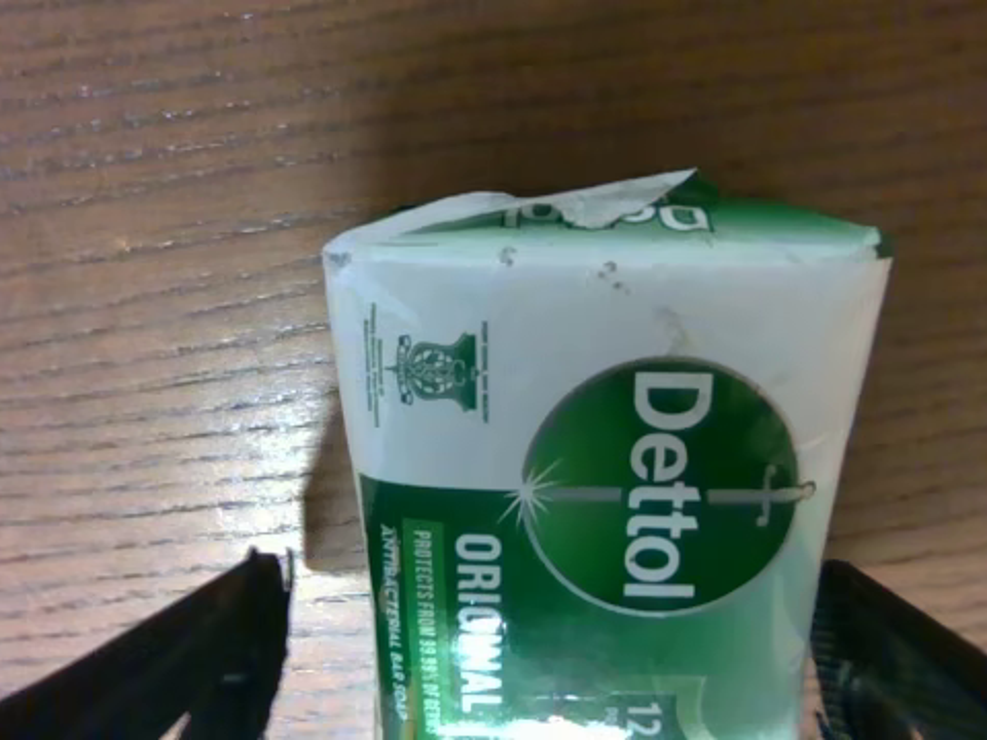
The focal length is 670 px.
- gripper centering move for the green Dettol soap pack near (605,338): Right: 0.6 cm; up: 4.8 cm
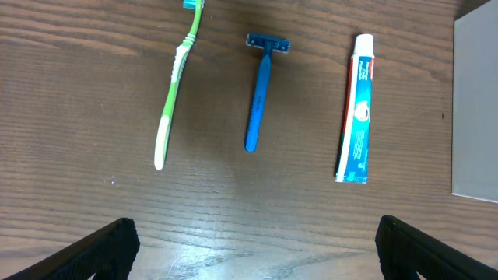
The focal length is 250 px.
- gripper centering move for the blue razor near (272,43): Right: 2.1 cm; up: 4.9 cm
